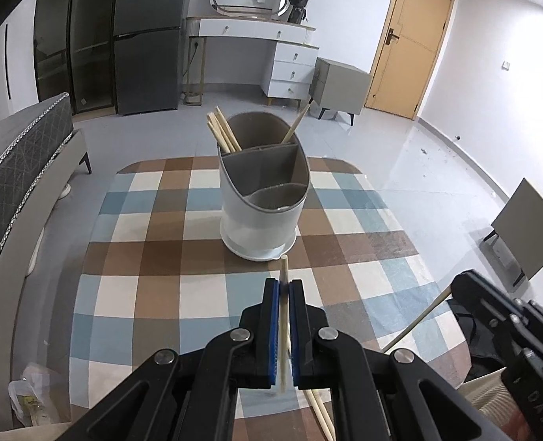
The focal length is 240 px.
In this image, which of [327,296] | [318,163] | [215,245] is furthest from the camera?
[318,163]

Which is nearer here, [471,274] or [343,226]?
[471,274]

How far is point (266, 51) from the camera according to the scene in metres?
1.706

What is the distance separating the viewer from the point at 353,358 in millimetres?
62

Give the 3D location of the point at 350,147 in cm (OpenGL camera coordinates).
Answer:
(52.1, 48.8, -151.5)

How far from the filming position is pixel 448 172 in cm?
165.1

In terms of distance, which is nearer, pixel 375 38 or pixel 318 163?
pixel 318 163

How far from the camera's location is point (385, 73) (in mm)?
2161

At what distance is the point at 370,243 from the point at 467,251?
103.0 cm

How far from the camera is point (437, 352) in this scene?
263mm

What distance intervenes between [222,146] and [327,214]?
0.251m

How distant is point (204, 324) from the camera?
269mm

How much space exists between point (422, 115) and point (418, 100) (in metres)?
0.227

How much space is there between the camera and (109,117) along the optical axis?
57.04 inches

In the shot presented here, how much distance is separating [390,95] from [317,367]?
3105mm

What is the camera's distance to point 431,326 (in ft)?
0.970

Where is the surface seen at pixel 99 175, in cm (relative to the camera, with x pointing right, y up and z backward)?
(-84.8, 22.7, -96.5)

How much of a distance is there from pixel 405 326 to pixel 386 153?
62.02 inches

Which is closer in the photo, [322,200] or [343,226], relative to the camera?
[343,226]

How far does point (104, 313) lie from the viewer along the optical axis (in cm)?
24.7

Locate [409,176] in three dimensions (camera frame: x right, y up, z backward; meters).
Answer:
(0.898, 0.294, -1.393)

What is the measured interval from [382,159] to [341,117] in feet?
2.234

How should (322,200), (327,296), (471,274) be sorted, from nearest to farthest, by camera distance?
(471,274) < (327,296) < (322,200)
